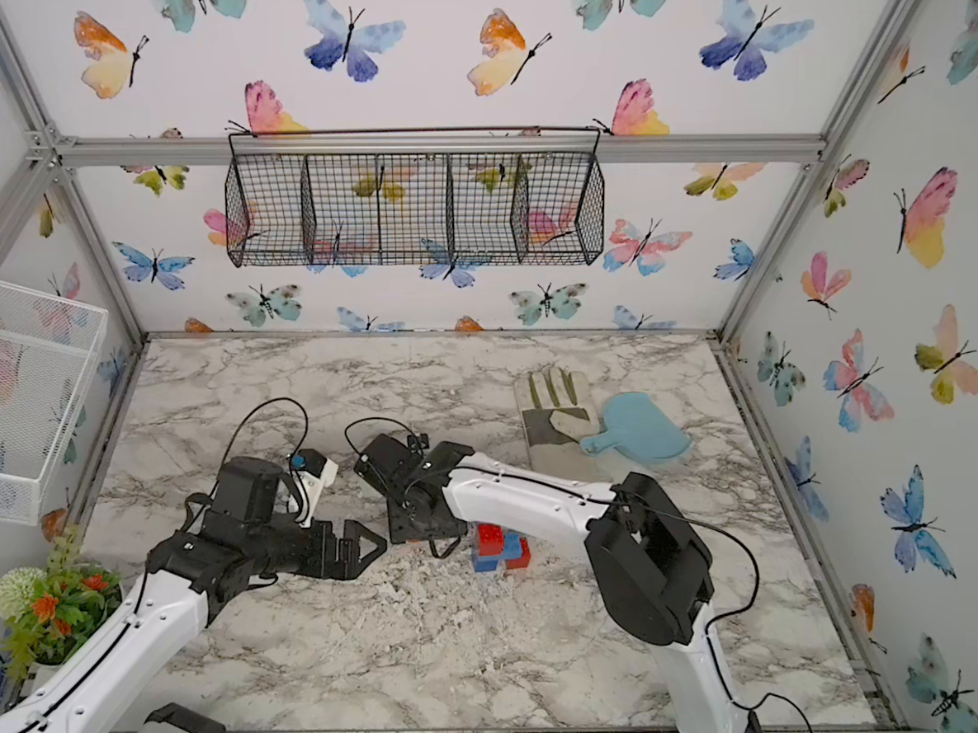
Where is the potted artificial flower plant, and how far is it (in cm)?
(49, 612), 69.1 cm
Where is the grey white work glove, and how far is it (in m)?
(568, 397), 1.123 m
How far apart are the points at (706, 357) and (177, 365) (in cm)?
101.5
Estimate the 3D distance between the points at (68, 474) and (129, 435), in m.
0.11
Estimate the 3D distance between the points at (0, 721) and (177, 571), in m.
0.17
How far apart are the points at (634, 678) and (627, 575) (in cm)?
41.2
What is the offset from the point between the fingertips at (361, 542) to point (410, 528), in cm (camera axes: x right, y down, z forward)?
6.3, -0.8, 4.2
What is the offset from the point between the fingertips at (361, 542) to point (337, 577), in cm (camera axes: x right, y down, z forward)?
-2.1, 1.7, -9.6
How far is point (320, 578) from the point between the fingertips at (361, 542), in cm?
11.2
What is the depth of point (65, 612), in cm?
70.7
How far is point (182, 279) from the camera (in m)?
1.17
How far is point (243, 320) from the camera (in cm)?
124.7
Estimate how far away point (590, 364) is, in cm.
119.3
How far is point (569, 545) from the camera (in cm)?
56.9
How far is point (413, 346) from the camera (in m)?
1.22
